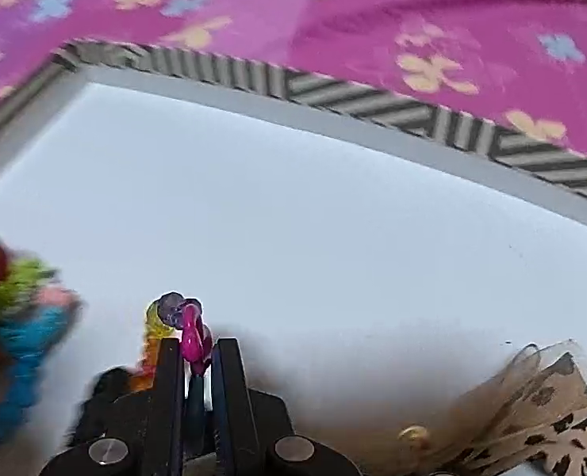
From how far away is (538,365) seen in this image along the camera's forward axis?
0.453 ft

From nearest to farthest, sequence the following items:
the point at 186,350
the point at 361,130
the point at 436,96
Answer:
the point at 186,350 < the point at 361,130 < the point at 436,96

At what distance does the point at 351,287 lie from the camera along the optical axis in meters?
0.193

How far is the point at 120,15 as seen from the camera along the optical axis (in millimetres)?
357

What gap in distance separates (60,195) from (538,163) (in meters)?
0.231

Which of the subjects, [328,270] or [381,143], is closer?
[328,270]

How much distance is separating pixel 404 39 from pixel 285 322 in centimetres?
21.6

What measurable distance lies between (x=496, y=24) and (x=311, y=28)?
0.140 m

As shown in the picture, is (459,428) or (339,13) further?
(339,13)

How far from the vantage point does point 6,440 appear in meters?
0.154

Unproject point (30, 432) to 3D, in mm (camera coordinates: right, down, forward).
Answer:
(-97, 76, 157)

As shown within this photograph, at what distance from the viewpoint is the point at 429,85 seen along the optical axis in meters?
0.273

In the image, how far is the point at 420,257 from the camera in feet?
0.654

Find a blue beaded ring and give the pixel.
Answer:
(16, 366)

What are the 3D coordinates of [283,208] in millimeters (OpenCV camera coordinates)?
(-4, -13, 217)

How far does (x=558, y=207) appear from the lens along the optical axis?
204mm

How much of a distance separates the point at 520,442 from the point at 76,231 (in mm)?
204

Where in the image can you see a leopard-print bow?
(539, 421)

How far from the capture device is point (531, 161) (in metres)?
0.196
